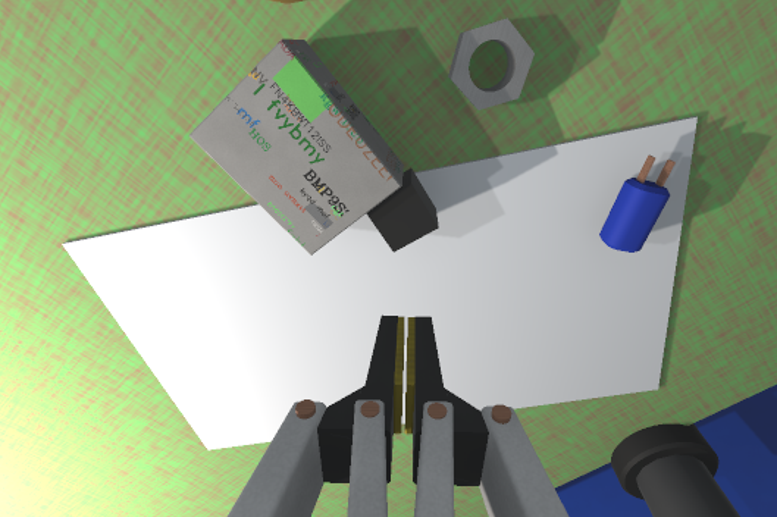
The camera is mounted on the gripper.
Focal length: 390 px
From the hand camera's perspective, pixel (199,128) is offset from the gripper centerline by 2 inches up.
To line the gripper up with the plug, it needs to move 5 inches to the right.
The hand-frame displacement from the fingertips to the nut is 2 inches to the right, 3 inches up and 5 inches forward.
Measured in the wrist cam image, the box at (300,146)'s vertical distance from the end effector's aim line is 2 inches up.
The straight-line distance between the gripper tips and the block at (404,213) is 4 inches.
Considering pixel (435,129) and pixel (168,378), the one nearest the gripper tips turns out to be pixel (435,129).
